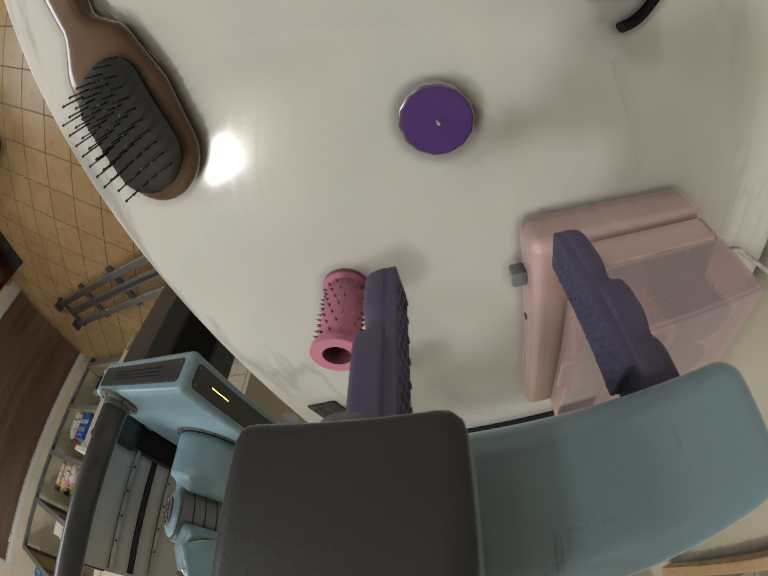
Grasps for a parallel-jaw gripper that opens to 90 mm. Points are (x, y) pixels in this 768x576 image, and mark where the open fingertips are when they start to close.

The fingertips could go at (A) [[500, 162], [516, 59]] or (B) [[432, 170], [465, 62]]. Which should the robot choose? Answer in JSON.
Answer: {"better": "B", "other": "misses"}

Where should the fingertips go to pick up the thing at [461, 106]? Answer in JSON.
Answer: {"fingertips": [[382, 139], [485, 92]]}

